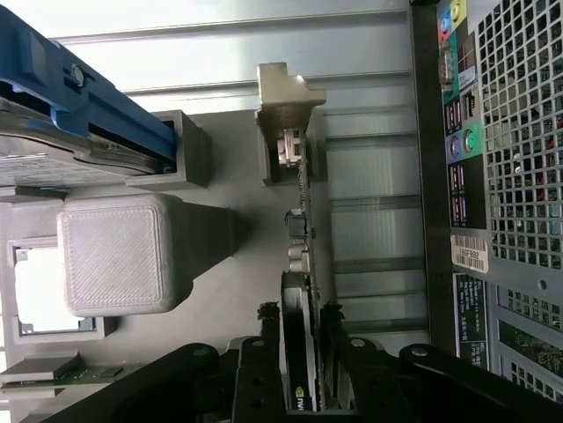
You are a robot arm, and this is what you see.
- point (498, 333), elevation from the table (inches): 0.8
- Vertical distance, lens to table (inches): 8.7
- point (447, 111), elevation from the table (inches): 0.9
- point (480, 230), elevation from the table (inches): 1.7
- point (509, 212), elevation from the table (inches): 2.7
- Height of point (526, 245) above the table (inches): 3.1
